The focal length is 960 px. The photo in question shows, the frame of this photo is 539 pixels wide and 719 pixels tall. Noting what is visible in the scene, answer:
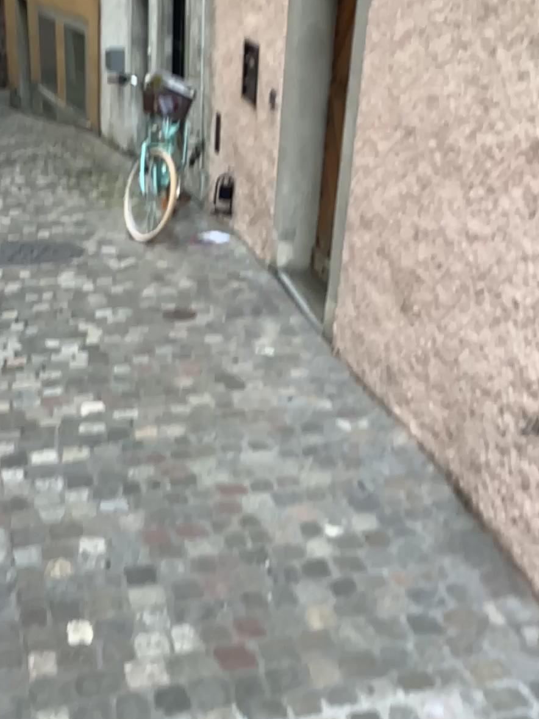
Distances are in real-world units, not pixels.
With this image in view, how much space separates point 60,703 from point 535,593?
4.08ft

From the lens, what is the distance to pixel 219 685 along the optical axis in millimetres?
2341

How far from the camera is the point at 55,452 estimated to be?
11.5 ft

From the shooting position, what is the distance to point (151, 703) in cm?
226

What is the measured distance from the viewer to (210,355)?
14.8 ft

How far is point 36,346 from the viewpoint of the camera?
4.52m

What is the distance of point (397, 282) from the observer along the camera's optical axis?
361 centimetres

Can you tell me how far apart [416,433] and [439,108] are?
112cm

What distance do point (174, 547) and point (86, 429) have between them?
95cm

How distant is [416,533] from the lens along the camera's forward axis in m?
3.02

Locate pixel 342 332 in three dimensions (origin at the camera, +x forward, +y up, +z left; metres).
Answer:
(4.35, 0.12, -0.33)

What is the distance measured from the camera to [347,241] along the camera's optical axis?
4.26 metres

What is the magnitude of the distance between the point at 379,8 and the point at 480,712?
2619mm

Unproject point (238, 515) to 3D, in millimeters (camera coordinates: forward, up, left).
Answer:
(3089, -498, 101)

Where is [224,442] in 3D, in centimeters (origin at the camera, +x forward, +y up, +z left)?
(362, -31, 17)

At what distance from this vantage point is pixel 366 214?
13.1 ft
